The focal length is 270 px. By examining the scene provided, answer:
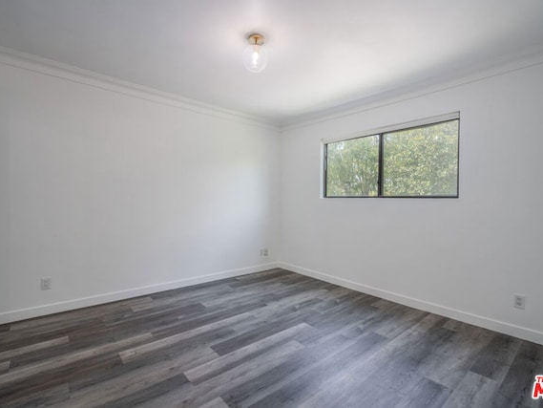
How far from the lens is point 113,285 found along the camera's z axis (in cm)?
312

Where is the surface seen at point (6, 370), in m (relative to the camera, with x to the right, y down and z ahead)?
(-1.84, 1.15, 1.87)

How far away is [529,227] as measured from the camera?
91.8 inches

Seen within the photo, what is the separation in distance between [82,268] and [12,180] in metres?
1.07

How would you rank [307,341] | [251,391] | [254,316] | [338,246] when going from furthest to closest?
1. [338,246]
2. [254,316]
3. [307,341]
4. [251,391]

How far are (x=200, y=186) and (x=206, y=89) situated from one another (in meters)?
1.29

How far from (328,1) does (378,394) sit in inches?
101

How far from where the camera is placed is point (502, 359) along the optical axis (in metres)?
2.03

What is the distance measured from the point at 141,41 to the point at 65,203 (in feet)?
5.93

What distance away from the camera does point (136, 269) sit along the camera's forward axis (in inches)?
129

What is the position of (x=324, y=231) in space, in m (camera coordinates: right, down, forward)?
(0.81, 0.42, 4.08)

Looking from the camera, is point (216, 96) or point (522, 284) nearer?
point (522, 284)

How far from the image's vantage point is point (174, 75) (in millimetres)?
2948

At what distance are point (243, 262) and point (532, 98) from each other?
12.6ft

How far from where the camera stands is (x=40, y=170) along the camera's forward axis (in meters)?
2.71

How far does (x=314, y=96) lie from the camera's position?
3493 mm

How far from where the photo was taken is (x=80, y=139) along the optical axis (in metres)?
2.91

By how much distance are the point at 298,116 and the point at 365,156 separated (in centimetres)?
132

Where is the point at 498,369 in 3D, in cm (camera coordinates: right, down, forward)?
(163, 119, 192)

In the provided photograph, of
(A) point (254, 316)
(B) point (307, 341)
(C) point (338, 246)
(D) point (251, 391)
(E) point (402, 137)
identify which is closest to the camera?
(D) point (251, 391)

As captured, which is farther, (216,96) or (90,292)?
(216,96)

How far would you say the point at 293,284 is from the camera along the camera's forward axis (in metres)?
3.87

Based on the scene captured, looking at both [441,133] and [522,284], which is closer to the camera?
[522,284]
